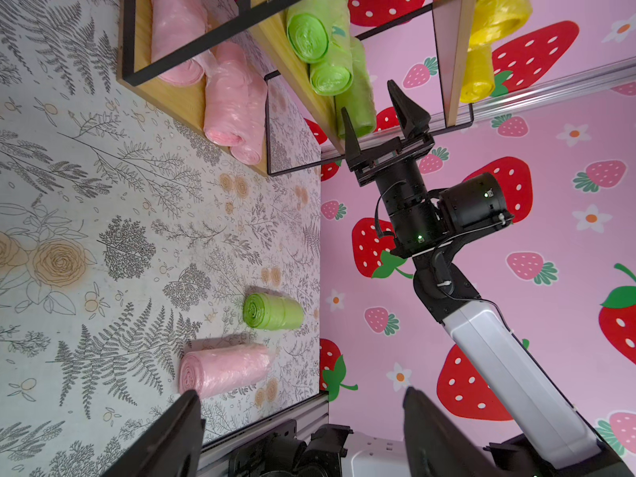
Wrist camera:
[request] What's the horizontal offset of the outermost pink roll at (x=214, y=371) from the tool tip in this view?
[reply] About 4.3 in left, I think.
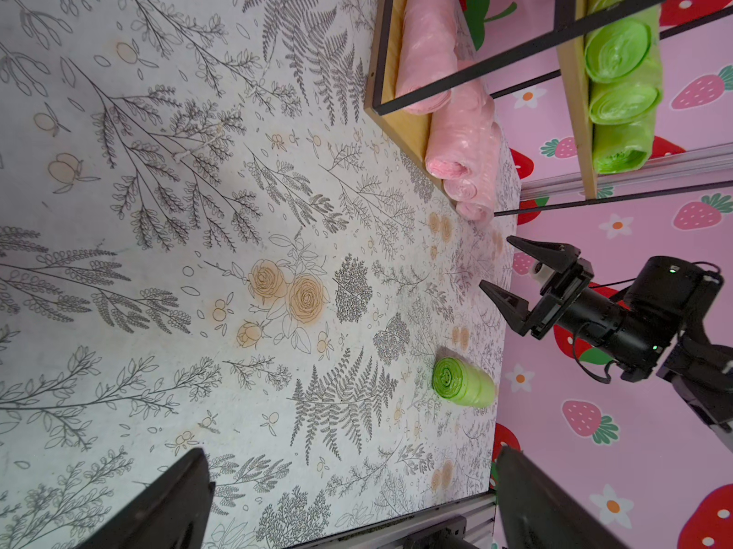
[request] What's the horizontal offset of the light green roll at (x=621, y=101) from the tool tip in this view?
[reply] About 9.4 in right, I think.
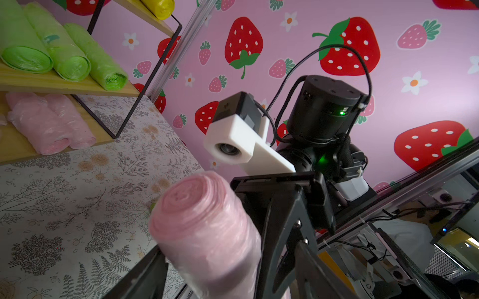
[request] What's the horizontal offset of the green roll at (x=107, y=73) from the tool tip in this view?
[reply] About 10.0 in left, I think.
